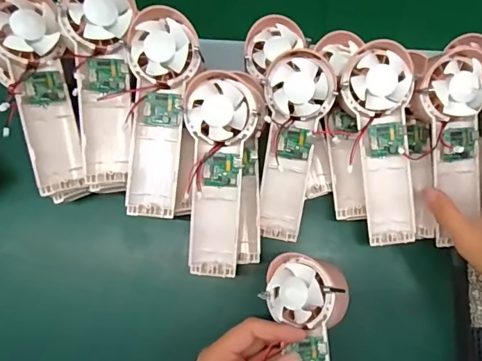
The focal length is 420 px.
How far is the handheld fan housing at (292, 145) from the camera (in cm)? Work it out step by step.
Edge pixels: (302, 47), (294, 242)
Actual size ≈ 18.0 cm
Apparent size = √((302 - 294)² + (242 - 47)²) = 195 px
Depth = focal length · actual size / apparent size = 420 · 18.0 / 195 = 38.8 cm
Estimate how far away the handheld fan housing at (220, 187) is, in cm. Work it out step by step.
Edge pixels: (222, 71), (222, 277)
Actual size ≈ 18.1 cm
Apparent size = 277 - 71 = 206 px
Depth = focal length · actual size / apparent size = 420 · 18.1 / 206 = 36.9 cm
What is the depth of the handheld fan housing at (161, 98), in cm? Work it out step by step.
Edge pixels: (163, 5), (161, 218)
Actual size ≈ 18.7 cm
Apparent size = √((163 - 161)² + (218 - 5)²) = 213 px
Depth = focal length · actual size / apparent size = 420 · 18.7 / 213 = 36.9 cm
